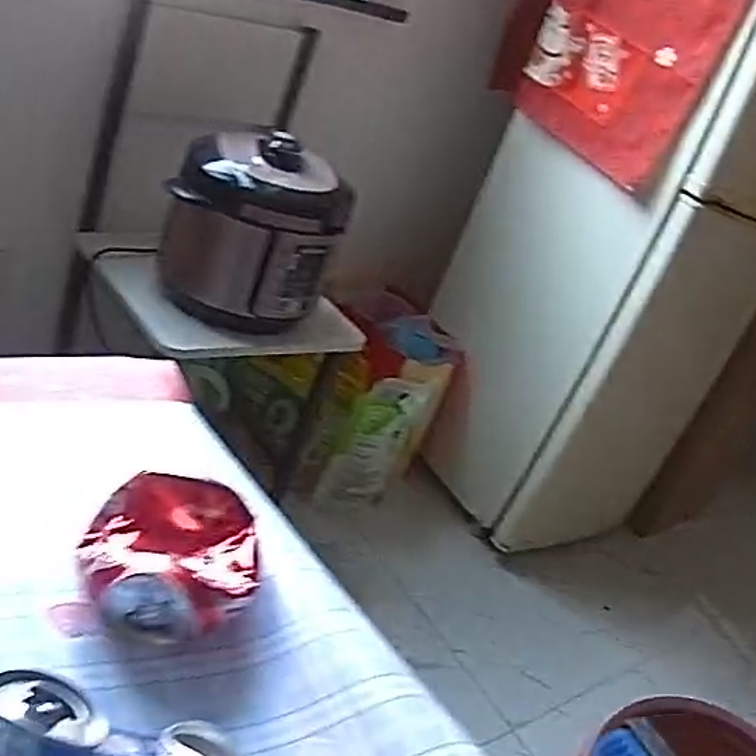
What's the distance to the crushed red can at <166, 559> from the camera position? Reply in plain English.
The picture puts the crushed red can at <166, 559> at a depth of 16.9 inches.

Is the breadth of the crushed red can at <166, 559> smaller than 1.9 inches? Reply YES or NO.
NO

